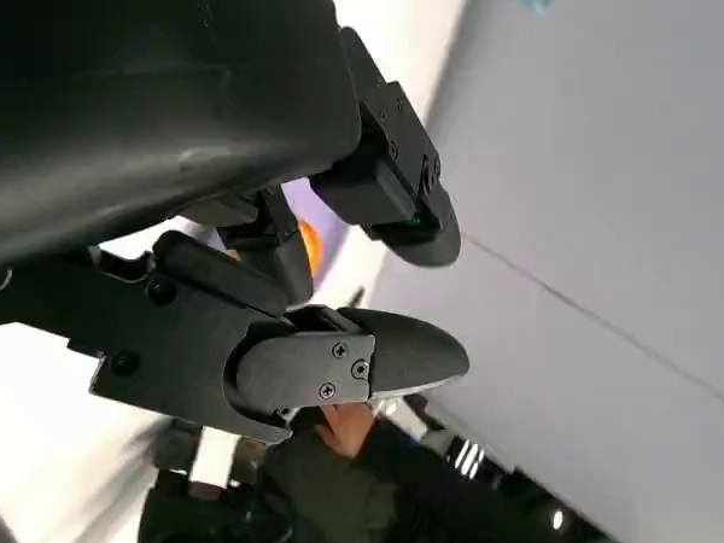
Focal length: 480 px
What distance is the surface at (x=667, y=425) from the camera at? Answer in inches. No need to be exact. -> 24 in
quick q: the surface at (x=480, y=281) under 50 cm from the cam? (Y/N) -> N
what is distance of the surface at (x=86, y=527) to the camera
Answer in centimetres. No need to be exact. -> 37 cm
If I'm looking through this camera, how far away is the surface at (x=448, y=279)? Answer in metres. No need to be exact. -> 0.68 m
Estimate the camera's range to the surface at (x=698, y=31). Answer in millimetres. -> 382 mm
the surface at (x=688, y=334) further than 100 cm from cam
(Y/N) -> N
